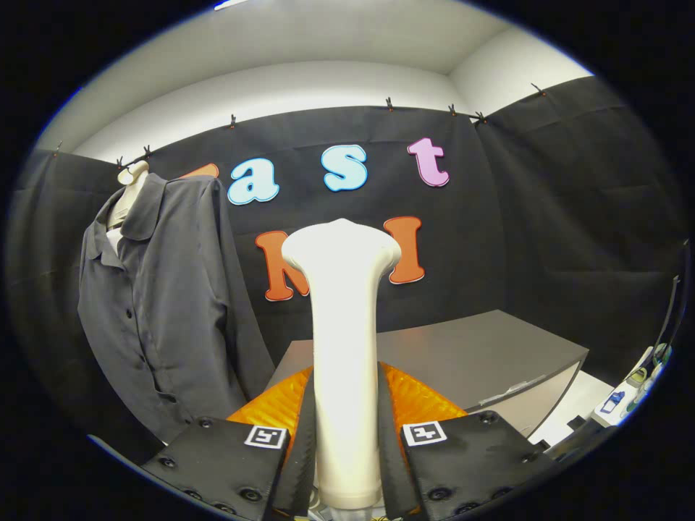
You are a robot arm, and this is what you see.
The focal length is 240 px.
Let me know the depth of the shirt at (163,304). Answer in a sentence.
In this image, the depth of the shirt at (163,304) is roughly 292 mm.

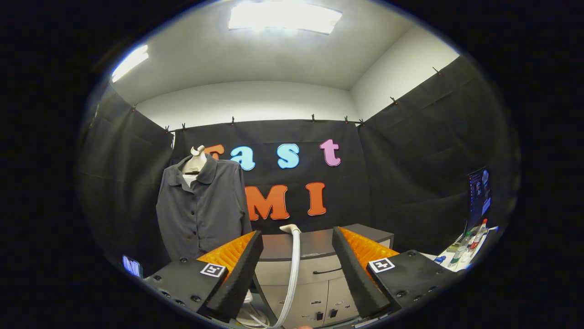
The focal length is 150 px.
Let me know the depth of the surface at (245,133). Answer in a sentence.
In this image, the depth of the surface at (245,133) is roughly 1389 mm.

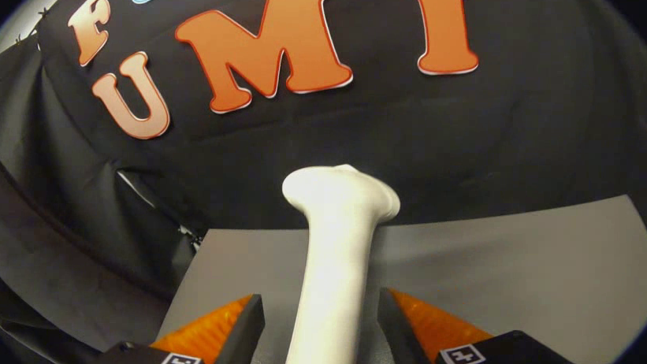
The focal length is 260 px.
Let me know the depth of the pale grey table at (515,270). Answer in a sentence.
In this image, the depth of the pale grey table at (515,270) is roughly 156 mm.

